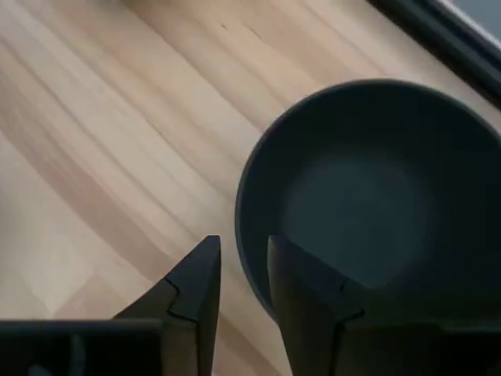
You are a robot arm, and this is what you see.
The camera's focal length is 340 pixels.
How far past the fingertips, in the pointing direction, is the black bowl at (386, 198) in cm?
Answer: 12.4 centimetres
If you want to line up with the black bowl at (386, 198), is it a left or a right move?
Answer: right
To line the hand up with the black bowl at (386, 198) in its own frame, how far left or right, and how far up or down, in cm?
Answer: right: 10.8 centimetres, then down: 3.3 centimetres
